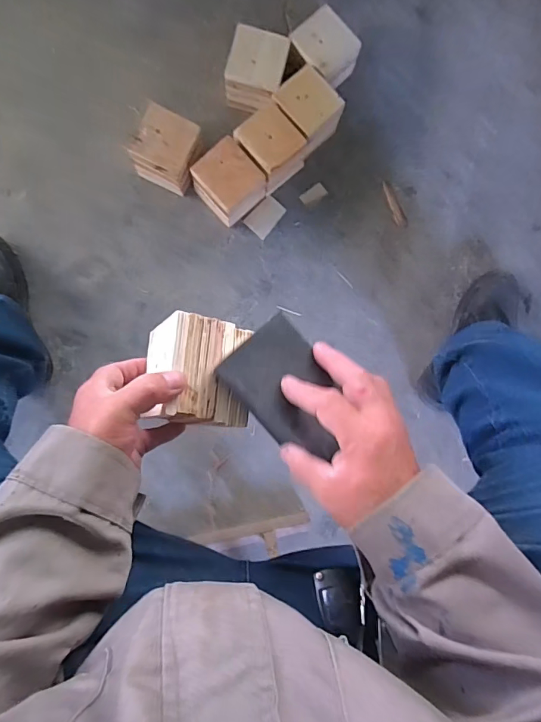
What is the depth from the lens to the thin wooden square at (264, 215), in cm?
79.2
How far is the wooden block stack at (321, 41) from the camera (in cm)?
76.5
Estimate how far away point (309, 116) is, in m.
0.717
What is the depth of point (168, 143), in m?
0.704
